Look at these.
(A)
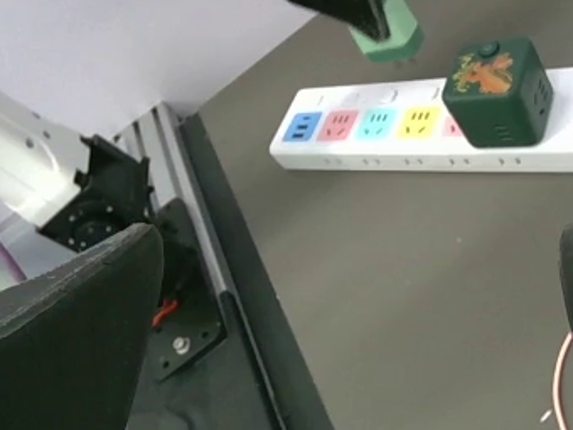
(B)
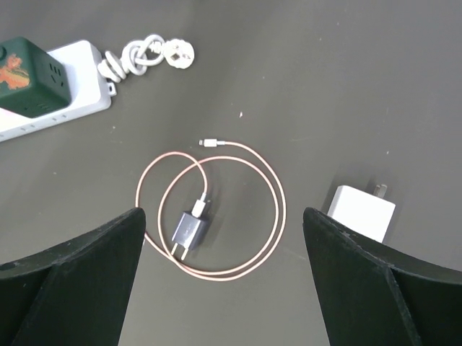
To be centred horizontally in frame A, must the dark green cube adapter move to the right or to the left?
left
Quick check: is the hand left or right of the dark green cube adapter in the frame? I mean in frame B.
right
